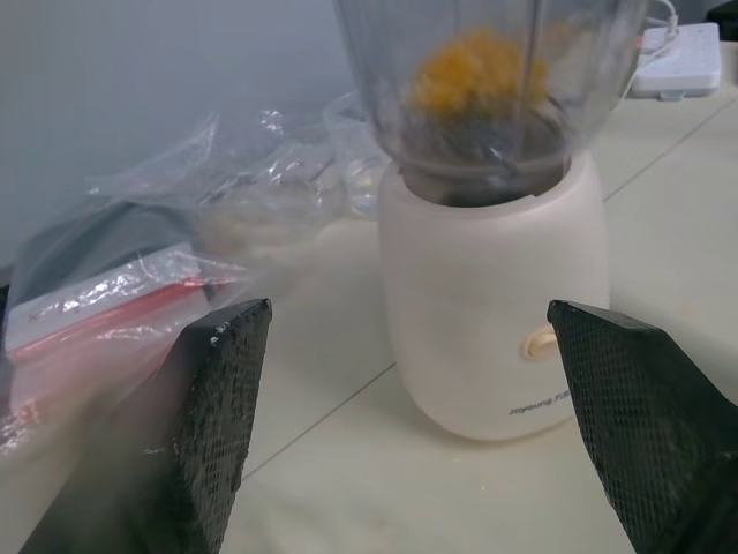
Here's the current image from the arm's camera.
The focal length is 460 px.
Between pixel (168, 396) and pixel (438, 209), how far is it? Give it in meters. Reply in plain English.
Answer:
As the crow flies, pixel (438, 209) to pixel (168, 396) is 0.178 meters.
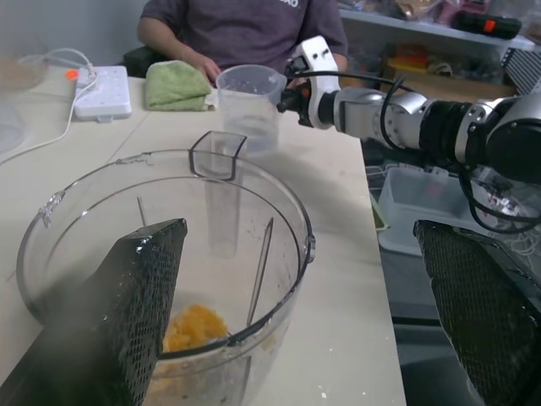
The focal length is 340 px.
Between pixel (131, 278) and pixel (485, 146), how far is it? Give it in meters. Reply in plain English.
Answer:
As the crow flies, pixel (485, 146) to pixel (131, 278) is 0.322 meters.
